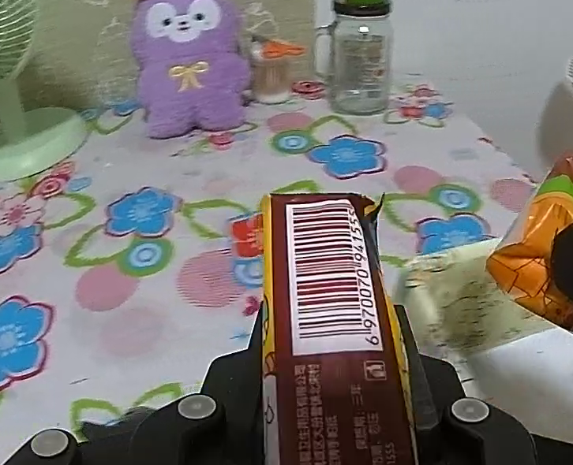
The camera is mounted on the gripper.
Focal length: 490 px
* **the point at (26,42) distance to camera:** 42.1 cm
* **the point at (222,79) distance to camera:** 54.8 cm
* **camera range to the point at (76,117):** 59.0 cm
